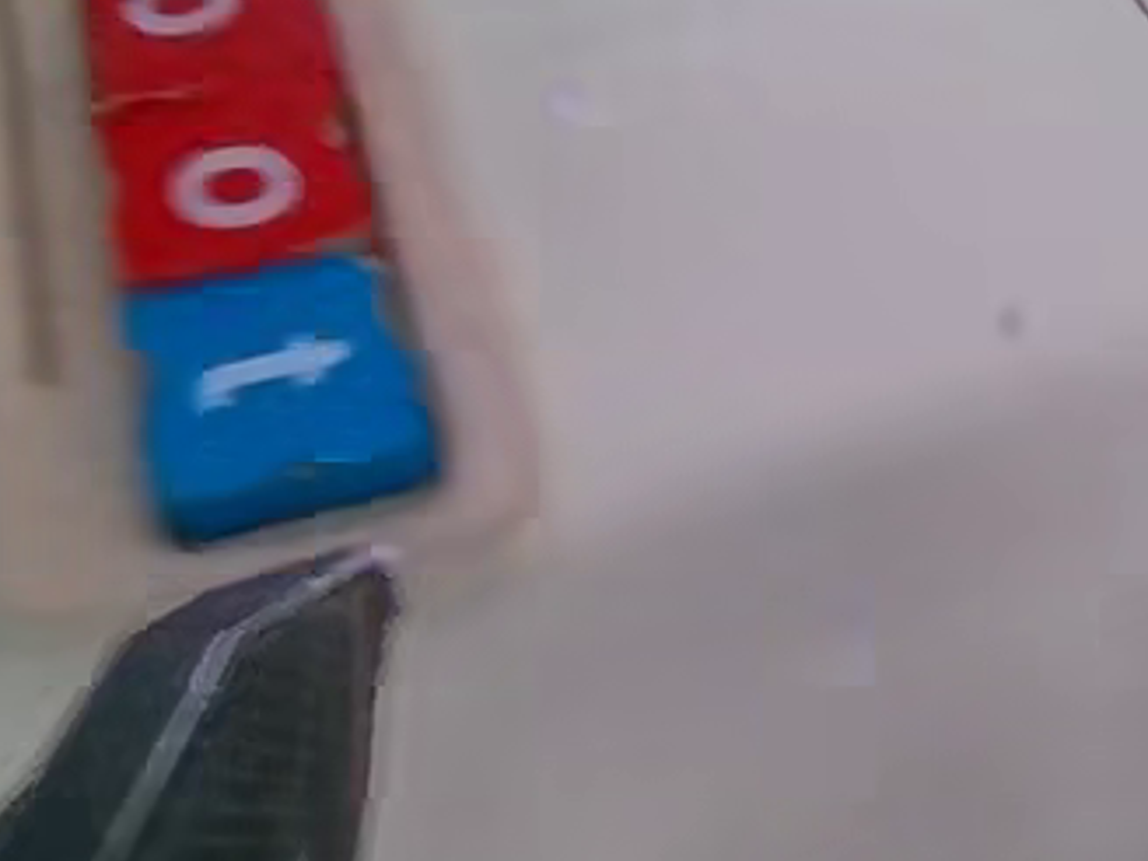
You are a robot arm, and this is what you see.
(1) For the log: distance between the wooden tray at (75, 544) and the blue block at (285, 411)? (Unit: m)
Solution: It comes to 0.029 m.
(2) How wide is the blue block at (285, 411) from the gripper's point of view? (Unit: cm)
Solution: I'd estimate 3.2 cm.
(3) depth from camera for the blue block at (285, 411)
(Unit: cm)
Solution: Maybe 16.4 cm.
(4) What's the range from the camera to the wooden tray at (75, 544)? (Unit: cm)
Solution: 16.2 cm.
